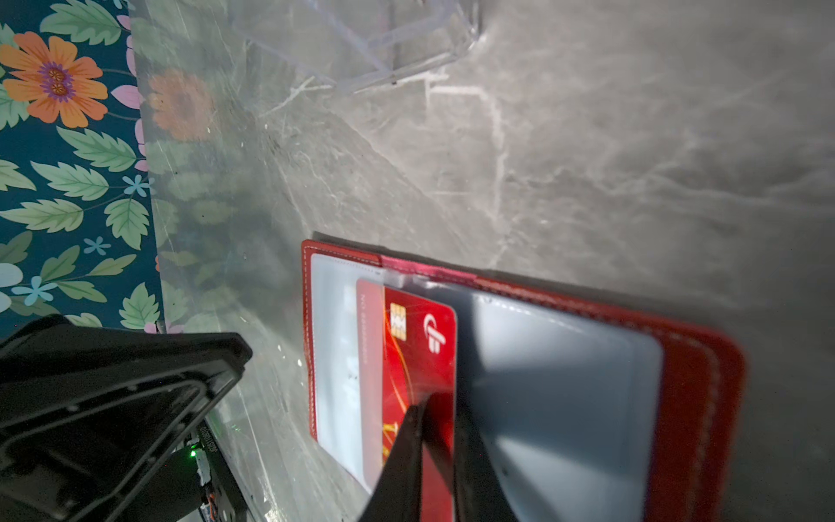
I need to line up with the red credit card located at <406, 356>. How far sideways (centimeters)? Left 0.9 cm.
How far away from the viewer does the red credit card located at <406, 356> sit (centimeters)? 10.7 cm.
